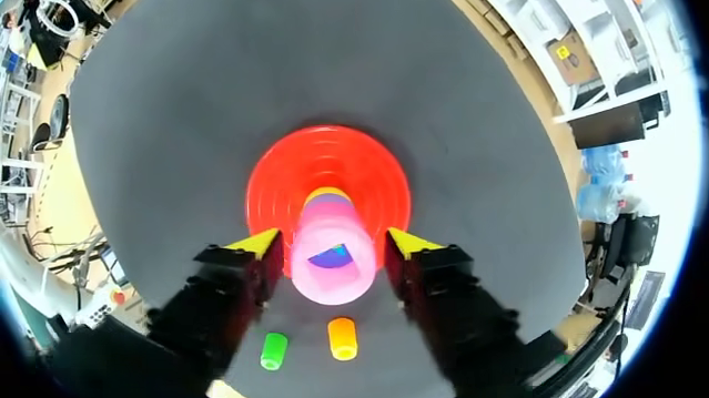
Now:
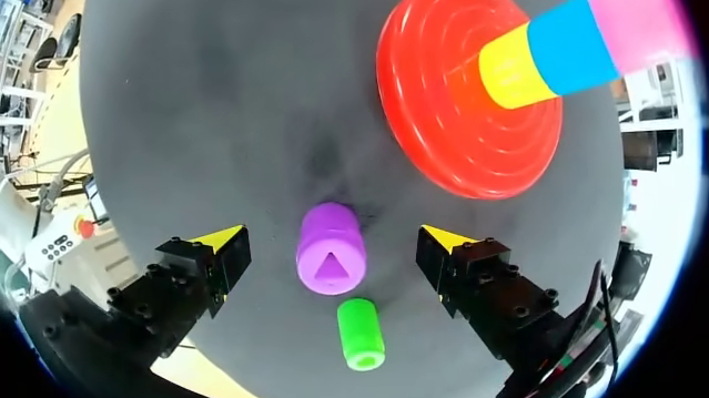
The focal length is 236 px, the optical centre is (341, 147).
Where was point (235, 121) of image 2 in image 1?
[193, 251]
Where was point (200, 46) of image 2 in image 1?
[163, 208]
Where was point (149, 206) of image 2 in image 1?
[163, 290]
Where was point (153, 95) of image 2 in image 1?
[149, 234]
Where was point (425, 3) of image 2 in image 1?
[265, 179]
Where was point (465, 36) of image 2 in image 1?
[292, 196]
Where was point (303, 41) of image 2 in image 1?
[211, 207]
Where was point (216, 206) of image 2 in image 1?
hidden
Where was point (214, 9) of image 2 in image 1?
[163, 183]
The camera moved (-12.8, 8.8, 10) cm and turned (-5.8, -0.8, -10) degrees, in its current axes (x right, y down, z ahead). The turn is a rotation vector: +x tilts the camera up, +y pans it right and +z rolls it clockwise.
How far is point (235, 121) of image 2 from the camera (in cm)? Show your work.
In image 1: (193, 251)
Lens distortion: too large to triangulate
Depth ≈ 13.8 cm
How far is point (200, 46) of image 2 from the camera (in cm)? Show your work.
In image 1: (163, 208)
Lens distortion: too large to triangulate
Depth ≈ 13.7 cm
